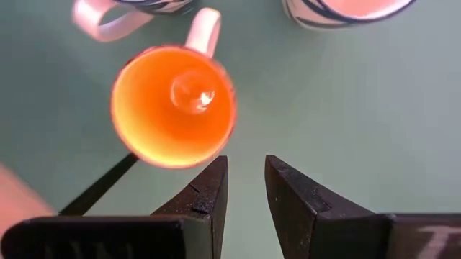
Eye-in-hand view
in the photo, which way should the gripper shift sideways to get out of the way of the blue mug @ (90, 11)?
Right
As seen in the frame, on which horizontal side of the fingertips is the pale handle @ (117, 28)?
Left
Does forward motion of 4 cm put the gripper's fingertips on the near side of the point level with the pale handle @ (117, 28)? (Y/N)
Y
